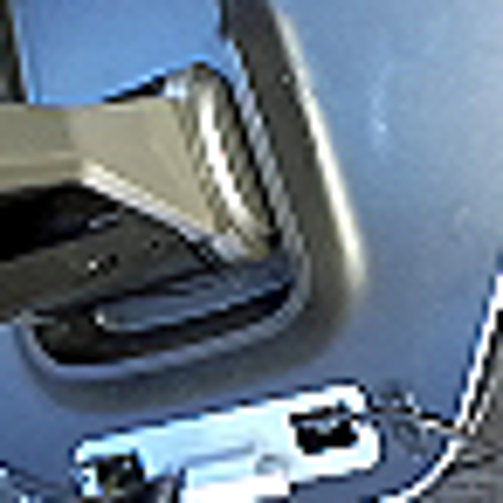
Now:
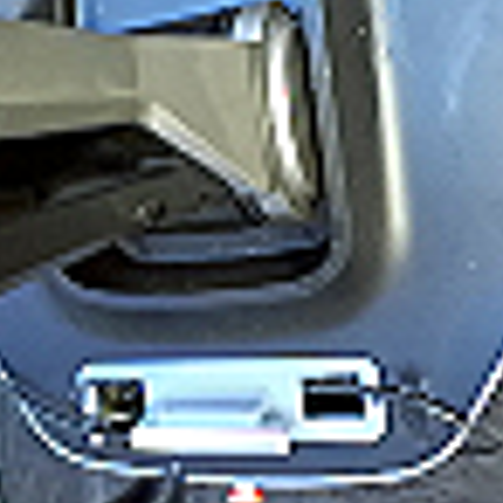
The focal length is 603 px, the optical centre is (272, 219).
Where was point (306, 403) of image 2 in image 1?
[299, 440]
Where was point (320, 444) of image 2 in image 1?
[319, 480]
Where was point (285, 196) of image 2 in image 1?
[238, 237]
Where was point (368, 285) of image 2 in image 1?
[335, 311]
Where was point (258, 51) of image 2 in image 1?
[188, 107]
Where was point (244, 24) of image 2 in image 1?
[173, 86]
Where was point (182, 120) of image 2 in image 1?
[119, 174]
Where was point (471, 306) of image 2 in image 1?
[436, 314]
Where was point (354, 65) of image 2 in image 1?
[285, 110]
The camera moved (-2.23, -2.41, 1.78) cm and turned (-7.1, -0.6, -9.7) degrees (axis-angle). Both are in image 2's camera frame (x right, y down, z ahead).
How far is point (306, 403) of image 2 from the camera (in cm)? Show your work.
In image 1: (299, 440)
Lens distortion: small
Corrected for the turn = (299, 440) rotated by (7.1, 0.6, 9.7) degrees = (274, 361)
Shift in y = 361 - 403 = -42 px
Pixels from centre = 361 - 219 = 142 px
Depth = (focal length × move down - pixels from centre × move ahead) / shift = (603 × (-2.41) - 142 × 1.78) / (-42) = (-1453.23 - 252.76) / (-42) = -1705.99 / (-42) = 40.6 cm
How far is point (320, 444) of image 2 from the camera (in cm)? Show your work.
In image 1: (319, 480)
Lens distortion: small
Corrected for the turn = (319, 480) rotated by (7.1, 0.6, 9.7) degrees = (287, 400)
Shift in y = 400 - 444 = -44 px
Pixels from centre = 400 - 219 = 181 px
Depth = (focal length × move down - pixels from centre × move ahead) / shift = (603 × (-2.41) - 181 × 1.78) / (-44) = (-1453.23 - 322.18) / (-44) = -1775.41 / (-44) = 40.4 cm
